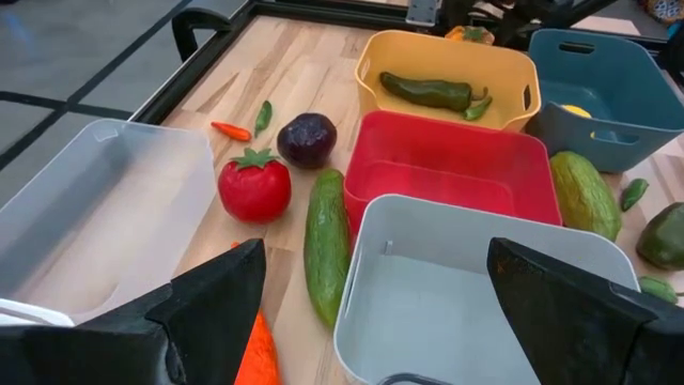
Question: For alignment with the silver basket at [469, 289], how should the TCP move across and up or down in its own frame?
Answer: right: 4.0 in, then down: 5.1 in

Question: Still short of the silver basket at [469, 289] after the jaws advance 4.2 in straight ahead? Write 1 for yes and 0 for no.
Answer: 1

